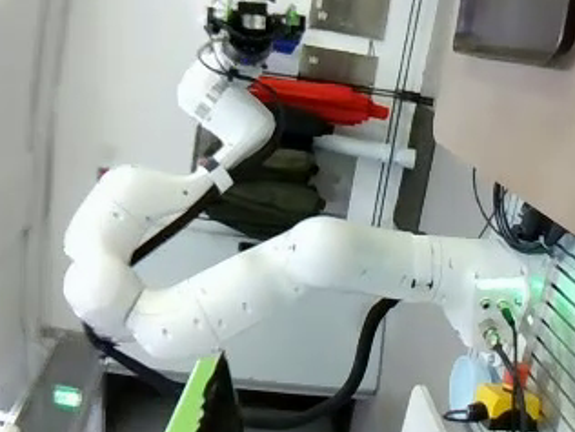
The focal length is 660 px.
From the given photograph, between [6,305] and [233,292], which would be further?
[6,305]

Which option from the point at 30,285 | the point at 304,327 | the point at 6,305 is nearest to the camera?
the point at 6,305

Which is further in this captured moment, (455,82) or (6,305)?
(6,305)

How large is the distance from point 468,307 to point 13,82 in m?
3.392

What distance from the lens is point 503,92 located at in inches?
33.32

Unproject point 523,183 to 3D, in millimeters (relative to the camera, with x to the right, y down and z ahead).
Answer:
(281, -38, 755)

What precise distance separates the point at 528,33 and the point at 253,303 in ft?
1.808

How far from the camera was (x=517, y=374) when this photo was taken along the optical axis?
0.906 metres

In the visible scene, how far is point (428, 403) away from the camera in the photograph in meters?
1.256

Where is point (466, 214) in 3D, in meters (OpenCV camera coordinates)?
(0.914, -0.006, 3.297)

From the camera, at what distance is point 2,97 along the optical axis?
3.538m

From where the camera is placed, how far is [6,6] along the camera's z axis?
336.4 centimetres

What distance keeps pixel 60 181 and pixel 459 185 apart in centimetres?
279.6

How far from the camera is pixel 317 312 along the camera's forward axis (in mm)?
4664

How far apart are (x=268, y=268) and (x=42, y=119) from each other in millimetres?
3629

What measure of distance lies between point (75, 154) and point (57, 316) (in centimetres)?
123.9

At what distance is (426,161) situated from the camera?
435.2cm

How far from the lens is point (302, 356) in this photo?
4.770 m

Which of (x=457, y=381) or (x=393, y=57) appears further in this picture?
(x=393, y=57)

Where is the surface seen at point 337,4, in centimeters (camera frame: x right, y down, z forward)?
(31.1, -141.7, 428.2)

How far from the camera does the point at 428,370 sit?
139.80 inches

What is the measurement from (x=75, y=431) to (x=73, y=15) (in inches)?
105.25

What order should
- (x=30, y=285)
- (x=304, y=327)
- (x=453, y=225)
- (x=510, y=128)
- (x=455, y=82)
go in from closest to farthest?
(x=510, y=128) → (x=455, y=82) → (x=453, y=225) → (x=30, y=285) → (x=304, y=327)
